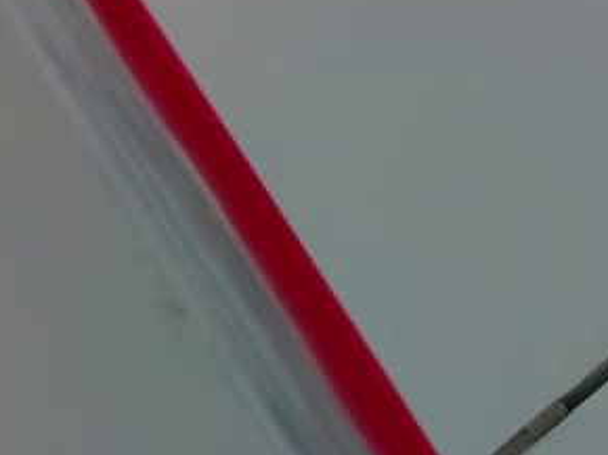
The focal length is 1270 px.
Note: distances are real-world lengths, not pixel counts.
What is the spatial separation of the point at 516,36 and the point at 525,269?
0.059 meters

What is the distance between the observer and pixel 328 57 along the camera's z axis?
0.345m

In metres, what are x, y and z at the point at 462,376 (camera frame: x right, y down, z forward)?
(0.040, 0.037, 0.315)

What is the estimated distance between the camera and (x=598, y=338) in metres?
0.300

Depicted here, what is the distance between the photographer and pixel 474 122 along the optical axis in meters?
0.322

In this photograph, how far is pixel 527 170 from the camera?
314mm

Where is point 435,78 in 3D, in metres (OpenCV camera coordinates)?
(0.034, -0.038, 0.329)

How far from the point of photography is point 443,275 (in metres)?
0.320

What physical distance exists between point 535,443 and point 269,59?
0.128 metres

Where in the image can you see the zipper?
(290,288)

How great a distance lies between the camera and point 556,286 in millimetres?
307

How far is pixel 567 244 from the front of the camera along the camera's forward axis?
307mm

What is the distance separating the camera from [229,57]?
1.183 ft

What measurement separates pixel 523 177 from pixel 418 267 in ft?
0.115
